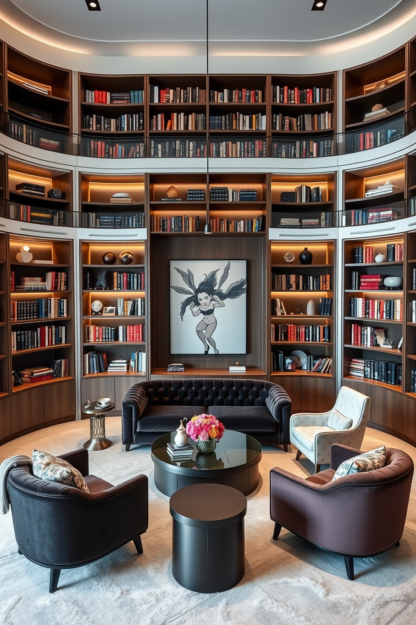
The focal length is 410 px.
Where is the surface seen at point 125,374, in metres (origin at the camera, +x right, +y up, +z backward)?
(-1.30, -0.97, -6.47)

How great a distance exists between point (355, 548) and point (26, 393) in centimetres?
464

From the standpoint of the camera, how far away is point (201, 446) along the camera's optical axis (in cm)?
398

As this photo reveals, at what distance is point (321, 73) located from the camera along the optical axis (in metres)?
6.30

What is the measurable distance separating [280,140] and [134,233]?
105 inches

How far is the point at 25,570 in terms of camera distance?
2.93 metres

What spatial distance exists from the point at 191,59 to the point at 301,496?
20.4 ft

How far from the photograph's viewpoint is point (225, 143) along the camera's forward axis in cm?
632

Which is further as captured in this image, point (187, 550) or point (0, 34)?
point (0, 34)

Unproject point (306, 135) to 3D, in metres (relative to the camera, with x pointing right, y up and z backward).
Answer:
(1.60, 2.86, -6.64)

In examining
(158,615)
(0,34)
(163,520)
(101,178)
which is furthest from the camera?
(101,178)

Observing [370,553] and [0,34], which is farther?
[0,34]

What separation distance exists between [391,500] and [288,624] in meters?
1.02

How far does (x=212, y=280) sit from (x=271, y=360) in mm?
1613

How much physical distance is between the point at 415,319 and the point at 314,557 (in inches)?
134

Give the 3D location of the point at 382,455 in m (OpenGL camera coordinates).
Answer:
(1.32, -1.07, -3.11)

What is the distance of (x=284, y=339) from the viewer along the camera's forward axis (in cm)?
657

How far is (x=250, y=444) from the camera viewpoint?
4.28 m

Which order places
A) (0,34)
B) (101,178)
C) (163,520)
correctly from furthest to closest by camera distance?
(101,178), (0,34), (163,520)

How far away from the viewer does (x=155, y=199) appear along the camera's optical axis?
6816 mm

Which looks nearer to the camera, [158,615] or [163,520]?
[158,615]

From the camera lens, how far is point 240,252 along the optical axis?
22.3 feet

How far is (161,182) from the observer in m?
6.73
